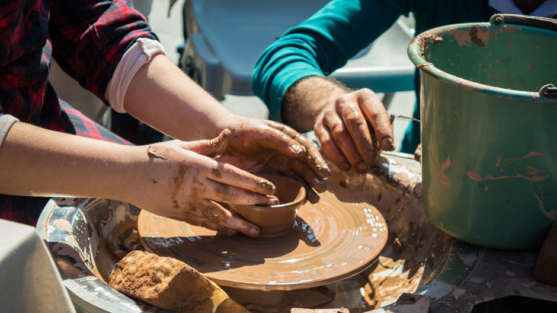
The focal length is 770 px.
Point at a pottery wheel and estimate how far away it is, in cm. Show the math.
Position in the image: (283, 255)
Edges: (151, 251), (386, 239)
Size in pixels = √((386 - 151)² + (251 - 239)²) = 235 px
Real size ≈ 30.0 cm
Depth = focal length · real size / size in pixels = 770 · 30.0 / 235 = 98.3 cm
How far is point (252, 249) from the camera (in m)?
0.986
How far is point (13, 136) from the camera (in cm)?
90.7
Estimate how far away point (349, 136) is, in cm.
114.2
